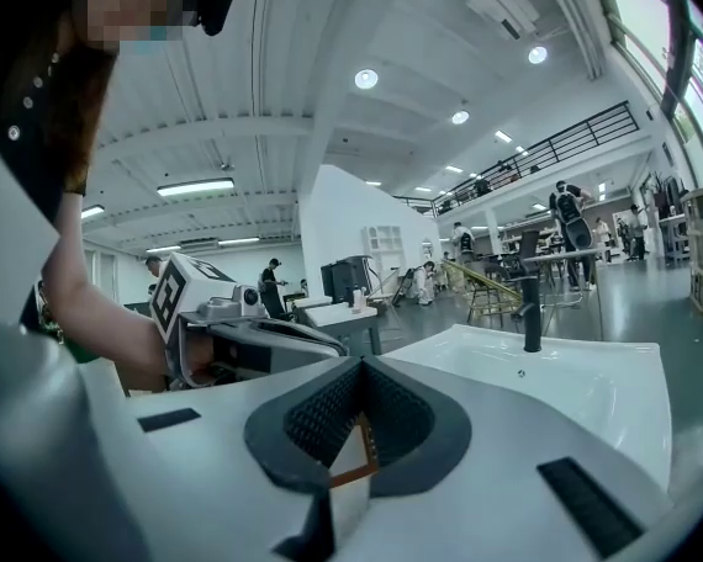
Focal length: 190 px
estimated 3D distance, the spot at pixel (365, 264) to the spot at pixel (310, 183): 161 cm
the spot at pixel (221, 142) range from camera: 169 cm
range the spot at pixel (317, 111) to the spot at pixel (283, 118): 45 cm
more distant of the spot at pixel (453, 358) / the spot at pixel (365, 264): the spot at pixel (365, 264)
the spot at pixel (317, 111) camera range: 142 cm
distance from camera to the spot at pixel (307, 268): 319 cm
